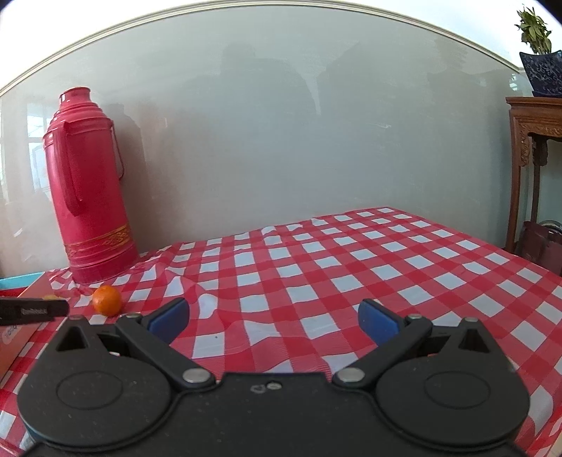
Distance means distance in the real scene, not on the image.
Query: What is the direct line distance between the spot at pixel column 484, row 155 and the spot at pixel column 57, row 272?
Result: approximately 124.9 cm
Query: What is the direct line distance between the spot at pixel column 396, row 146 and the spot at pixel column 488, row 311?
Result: approximately 48.9 cm
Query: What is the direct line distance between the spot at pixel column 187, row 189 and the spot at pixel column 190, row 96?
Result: approximately 19.4 cm
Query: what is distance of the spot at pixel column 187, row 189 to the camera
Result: approximately 50.7 cm
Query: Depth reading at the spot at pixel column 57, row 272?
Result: approximately 43.4 cm
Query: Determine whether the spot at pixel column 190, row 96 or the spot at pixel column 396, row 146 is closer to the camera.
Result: the spot at pixel column 190, row 96
